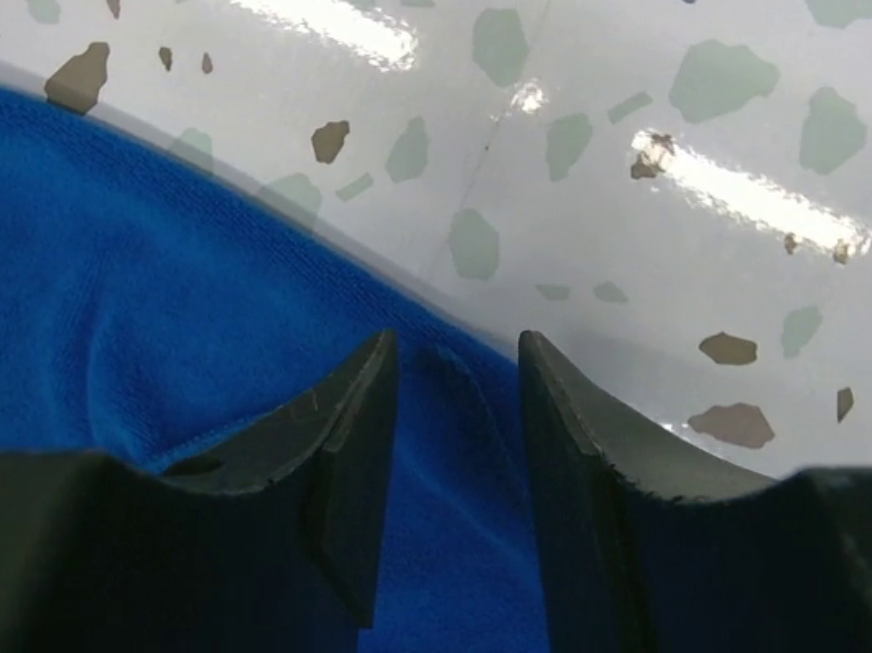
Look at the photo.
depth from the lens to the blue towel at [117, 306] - 18.2cm.
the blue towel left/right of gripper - Left.
